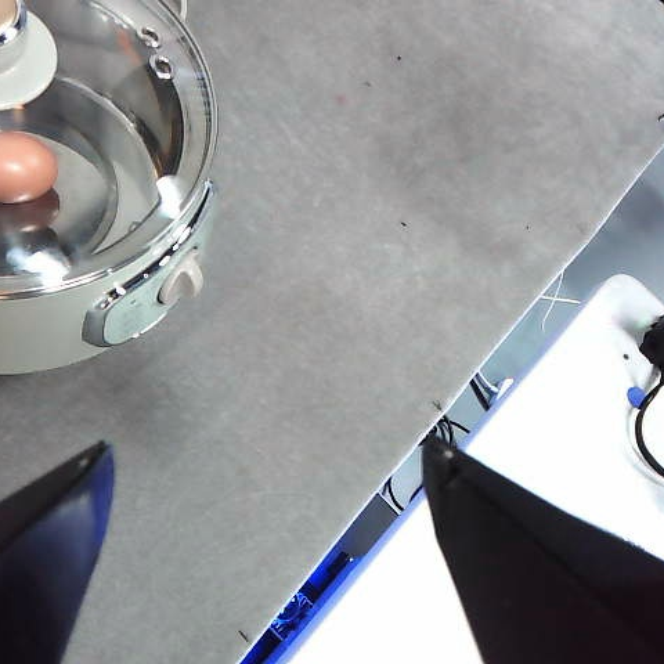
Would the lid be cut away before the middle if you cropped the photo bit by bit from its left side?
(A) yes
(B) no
A
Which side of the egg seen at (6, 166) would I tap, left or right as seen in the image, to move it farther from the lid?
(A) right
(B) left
A
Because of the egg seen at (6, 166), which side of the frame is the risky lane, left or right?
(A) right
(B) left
B
